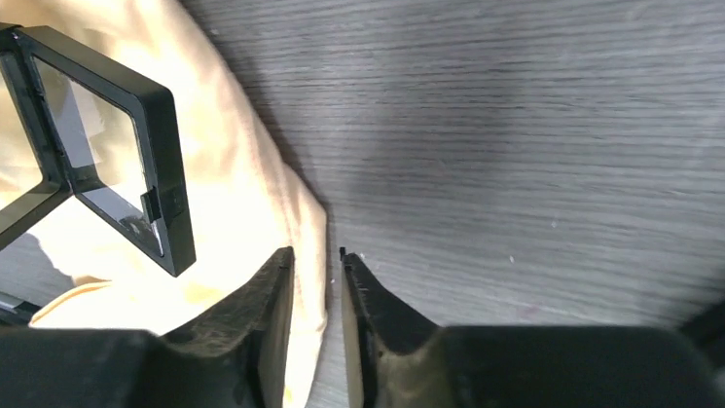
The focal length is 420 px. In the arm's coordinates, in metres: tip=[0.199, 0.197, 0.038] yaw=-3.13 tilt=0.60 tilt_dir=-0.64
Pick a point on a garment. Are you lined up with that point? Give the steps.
Garment: at (256, 211)
Spot straight below the gripper: (346, 226)
Offset right in the image ≈ -0.031 m
Offset up in the image ≈ 0.007 m
Image right, in the arm's axes = (cos(yaw), sin(yaw)) = (cos(-3.13), sin(-3.13)) = (-1.000, -0.012)
Image up, in the arm's axes = (-sin(yaw), cos(yaw)) = (0.012, -1.000)
Move = offset right · image right + offset up · image up = -0.031 · (-1.000, -0.012) + 0.007 · (0.012, -1.000) = (0.031, -0.007) m
New position = tip + move = (0.199, 0.197) + (0.031, -0.007) = (0.230, 0.190) m
Distance to move = √(0.031² + (-0.007)²) = 0.032 m
Lined up (within 0.02 m)? 0.032 ≥ 0.02, so no
